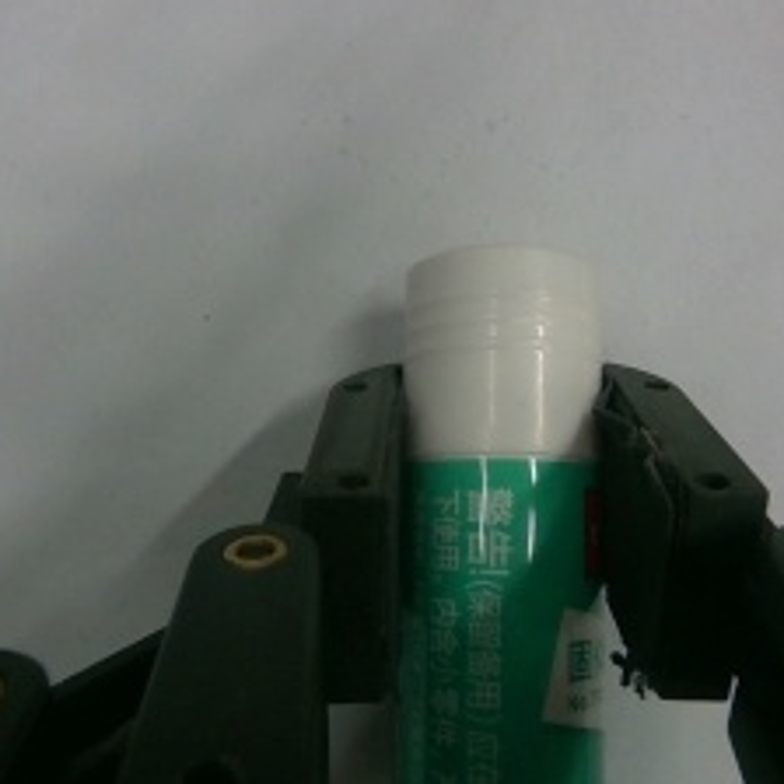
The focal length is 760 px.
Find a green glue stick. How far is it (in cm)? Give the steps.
Pixel: (502, 610)
Opposite edges: (411, 537), (582, 537)
Span in the image = 582 - 411 = 171 px
True span ~ 1.7 cm
Distance = focal length * true span / span in the image = 760 * 1.7 / 171 = 7.6 cm
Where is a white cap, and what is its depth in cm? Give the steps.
Pixel: (502, 299)
Opposite edges: (504, 246), (504, 453)
Span in the image = 453 - 246 = 207 px
True span ~ 2.2 cm
Distance = focal length * true span / span in the image = 760 * 2.2 / 207 = 8.1 cm
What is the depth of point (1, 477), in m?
0.105
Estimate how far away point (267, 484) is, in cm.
10.6
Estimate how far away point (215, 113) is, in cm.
11.5
